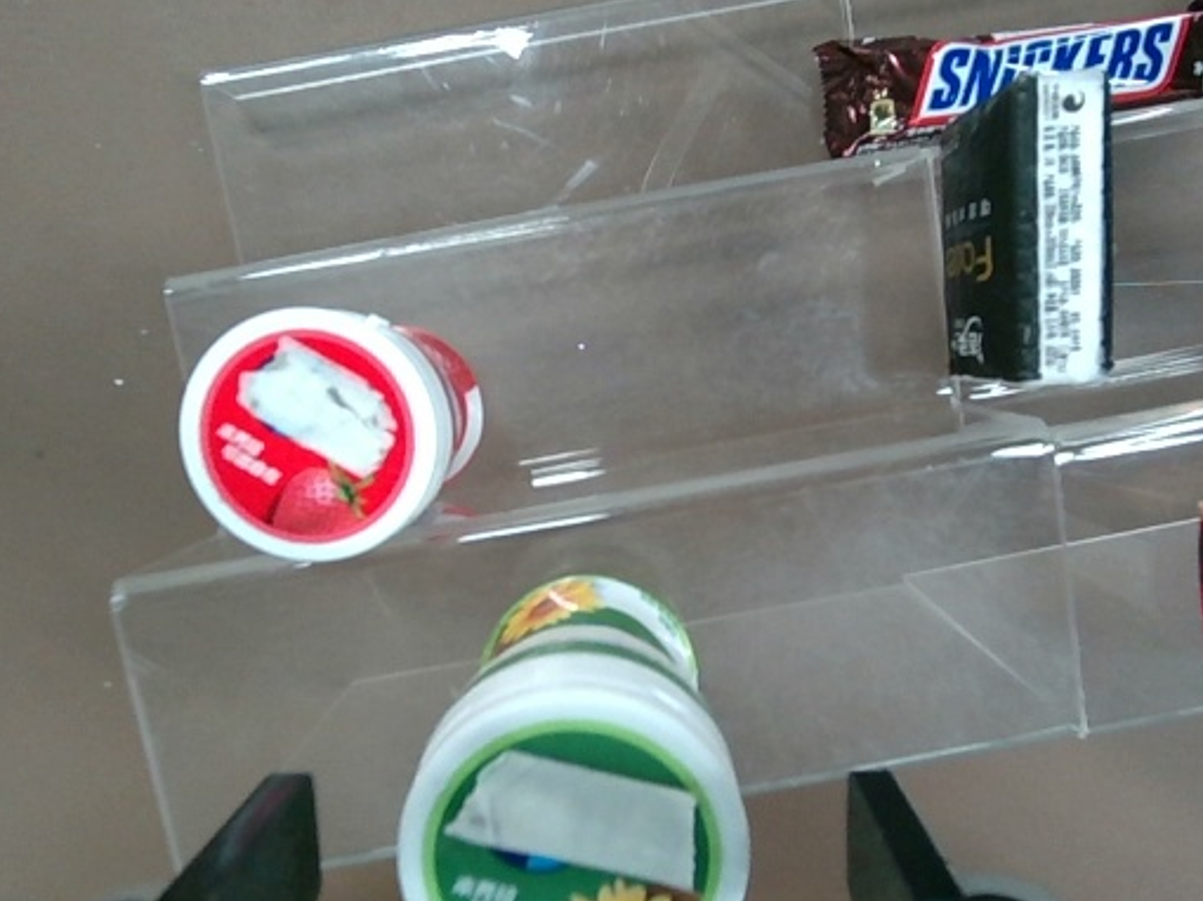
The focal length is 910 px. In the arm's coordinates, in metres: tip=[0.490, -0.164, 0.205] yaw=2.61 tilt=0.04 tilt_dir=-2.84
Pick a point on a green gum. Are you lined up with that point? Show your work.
Green gum: at (572, 859)
Where the gripper would land: (586, 782)
Error right in the picture ≈ -0.001 m
Error up in the picture ≈ -0.004 m
Picture right, in the arm's axes = (cos(yaw), sin(yaw)) = (cos(2.61), sin(2.61)) = (-0.862, 0.507)
Picture up, in the arm's axes = (-sin(yaw), cos(yaw)) = (-0.507, -0.862)
Move = error right × picture right + error up × picture up = -0.001 × (-0.862, 0.507) + (-0.004) × (-0.507, -0.862) = (0.003, 0.003) m
Target = tip + move = (0.490, -0.164) + (0.003, 0.003) = (0.493, -0.161) m
Length of the move = √(0.003² + 0.003²) = 0.004 m
Lined up (within 0.02 m)? 0.004 < 0.02, so yes
